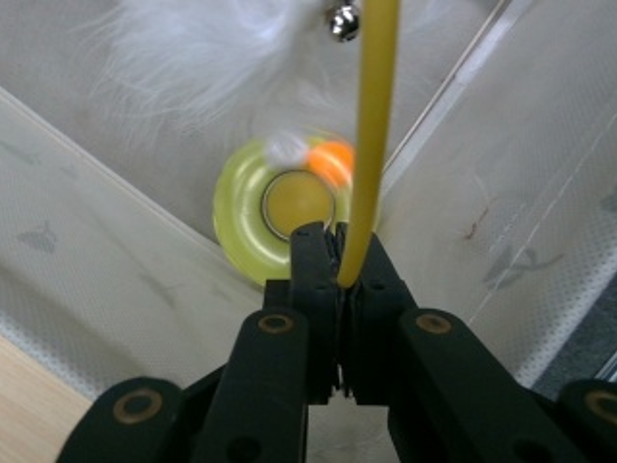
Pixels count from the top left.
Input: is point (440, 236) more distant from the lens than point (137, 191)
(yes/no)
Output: no
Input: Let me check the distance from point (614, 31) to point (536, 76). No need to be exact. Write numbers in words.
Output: four centimetres
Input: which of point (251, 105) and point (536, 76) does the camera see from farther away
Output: point (251, 105)
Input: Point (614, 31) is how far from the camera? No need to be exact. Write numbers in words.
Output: thirteen centimetres
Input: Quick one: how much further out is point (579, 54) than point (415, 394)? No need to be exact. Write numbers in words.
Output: eight centimetres
